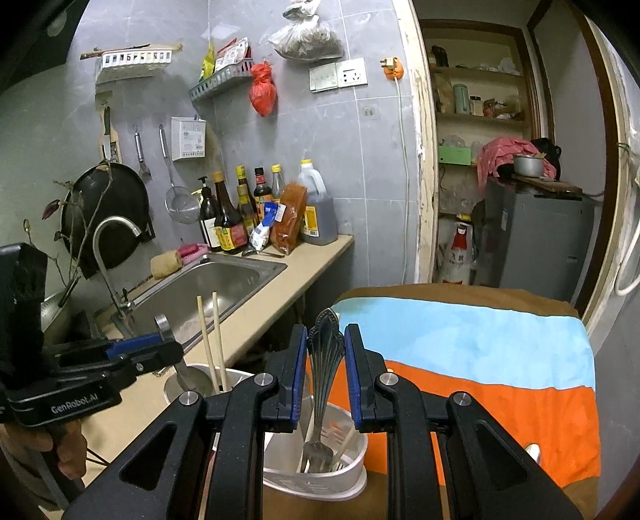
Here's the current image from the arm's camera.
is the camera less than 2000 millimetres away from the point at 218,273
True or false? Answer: True
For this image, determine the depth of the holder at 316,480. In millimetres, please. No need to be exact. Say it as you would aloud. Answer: One hundred nineteen millimetres
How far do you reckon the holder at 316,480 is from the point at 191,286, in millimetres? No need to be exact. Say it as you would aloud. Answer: Seven hundred thirty-nine millimetres
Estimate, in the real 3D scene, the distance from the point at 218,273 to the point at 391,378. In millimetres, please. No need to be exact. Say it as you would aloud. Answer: Seven hundred sixty-one millimetres
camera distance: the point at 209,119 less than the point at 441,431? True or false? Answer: False
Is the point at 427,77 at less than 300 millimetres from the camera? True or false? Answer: False
